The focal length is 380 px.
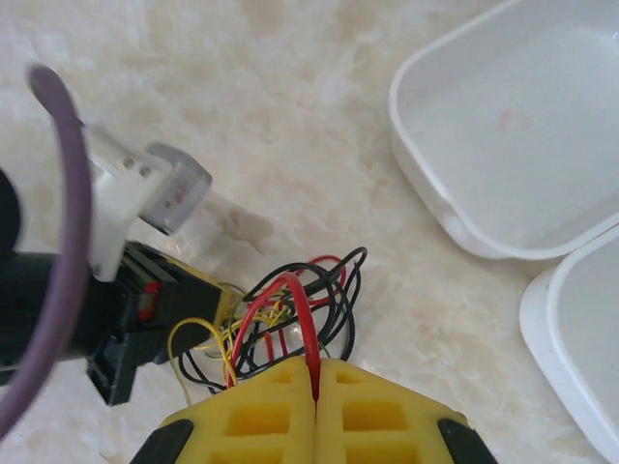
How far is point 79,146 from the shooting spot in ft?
0.343

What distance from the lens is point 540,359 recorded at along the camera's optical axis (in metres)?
0.253

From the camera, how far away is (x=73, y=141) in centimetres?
10.4

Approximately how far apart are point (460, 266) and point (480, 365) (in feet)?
0.237

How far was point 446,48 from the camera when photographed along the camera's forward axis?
0.872 feet

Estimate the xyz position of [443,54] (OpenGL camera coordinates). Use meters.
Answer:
(0.096, 0.130, -0.271)

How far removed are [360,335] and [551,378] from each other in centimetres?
12.7

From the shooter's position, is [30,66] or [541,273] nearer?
[541,273]

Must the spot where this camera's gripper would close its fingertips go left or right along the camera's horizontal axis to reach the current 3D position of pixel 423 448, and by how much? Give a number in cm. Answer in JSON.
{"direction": "right", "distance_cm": 1.7}

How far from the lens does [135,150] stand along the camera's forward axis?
17.6 centimetres

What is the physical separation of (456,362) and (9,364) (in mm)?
260

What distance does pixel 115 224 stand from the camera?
168 mm

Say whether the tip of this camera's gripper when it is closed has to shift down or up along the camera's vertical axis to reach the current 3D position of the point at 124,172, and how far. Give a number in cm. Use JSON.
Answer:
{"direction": "up", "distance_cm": 6.4}

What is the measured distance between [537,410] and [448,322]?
3.24 inches

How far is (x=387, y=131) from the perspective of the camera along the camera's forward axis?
316 millimetres

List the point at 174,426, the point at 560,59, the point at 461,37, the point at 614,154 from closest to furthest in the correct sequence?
1. the point at 174,426
2. the point at 461,37
3. the point at 614,154
4. the point at 560,59

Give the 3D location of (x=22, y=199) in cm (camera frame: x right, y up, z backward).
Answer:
(-24.1, 3.1, -31.6)

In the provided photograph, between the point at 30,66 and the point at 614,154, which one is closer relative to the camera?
the point at 614,154

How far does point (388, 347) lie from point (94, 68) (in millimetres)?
352

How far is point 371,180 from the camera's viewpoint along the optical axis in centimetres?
30.7

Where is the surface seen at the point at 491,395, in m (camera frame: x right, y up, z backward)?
(0.128, -0.112, -0.264)

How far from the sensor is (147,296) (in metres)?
0.183

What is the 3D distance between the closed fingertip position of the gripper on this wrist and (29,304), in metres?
0.127

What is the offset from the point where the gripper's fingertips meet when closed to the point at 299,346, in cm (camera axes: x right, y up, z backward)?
(-0.8, -4.5, -18.5)

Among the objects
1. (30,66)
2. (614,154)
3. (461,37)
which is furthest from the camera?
(30,66)

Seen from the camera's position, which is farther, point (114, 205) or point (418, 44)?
point (418, 44)

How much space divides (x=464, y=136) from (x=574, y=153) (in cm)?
8.7
